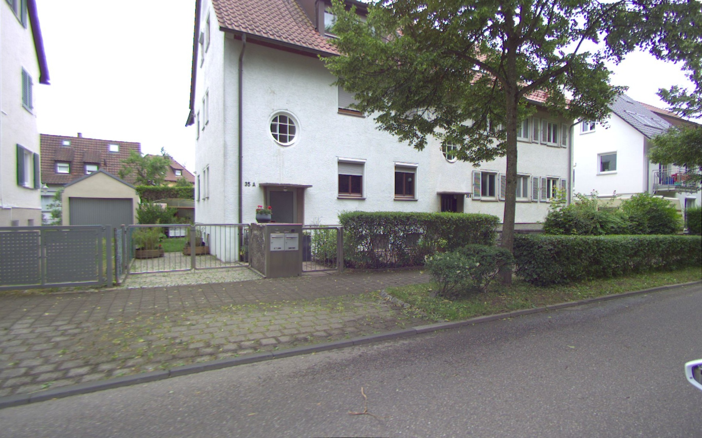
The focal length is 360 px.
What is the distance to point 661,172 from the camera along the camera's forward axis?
2301cm

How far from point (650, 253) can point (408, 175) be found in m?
8.62

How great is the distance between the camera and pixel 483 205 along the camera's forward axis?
1622 centimetres

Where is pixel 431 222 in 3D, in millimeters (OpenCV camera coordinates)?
(2337, 36, 10754)

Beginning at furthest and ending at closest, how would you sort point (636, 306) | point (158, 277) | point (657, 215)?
point (657, 215) > point (158, 277) > point (636, 306)

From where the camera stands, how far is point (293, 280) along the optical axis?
8.19 m

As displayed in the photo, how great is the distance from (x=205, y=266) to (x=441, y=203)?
32.5 ft

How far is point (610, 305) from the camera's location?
673 centimetres

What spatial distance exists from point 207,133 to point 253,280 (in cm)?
756

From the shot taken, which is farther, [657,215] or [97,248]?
[657,215]

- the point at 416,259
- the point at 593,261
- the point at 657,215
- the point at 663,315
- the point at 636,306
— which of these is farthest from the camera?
the point at 657,215

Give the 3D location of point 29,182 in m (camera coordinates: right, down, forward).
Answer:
(-12.79, -1.50, 14.20)

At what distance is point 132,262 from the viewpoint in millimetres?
10463

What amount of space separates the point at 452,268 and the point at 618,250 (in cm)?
618

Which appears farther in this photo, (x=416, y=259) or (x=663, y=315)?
(x=416, y=259)

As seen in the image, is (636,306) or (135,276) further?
(135,276)

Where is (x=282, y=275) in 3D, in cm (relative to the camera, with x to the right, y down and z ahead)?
(-170, 122, 851)

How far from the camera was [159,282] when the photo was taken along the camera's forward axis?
7.35 m

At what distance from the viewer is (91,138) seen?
3499 cm

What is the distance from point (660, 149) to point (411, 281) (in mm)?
15439

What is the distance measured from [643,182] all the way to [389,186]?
776 inches

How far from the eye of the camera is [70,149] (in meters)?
33.0

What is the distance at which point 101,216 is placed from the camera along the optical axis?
19.9 meters
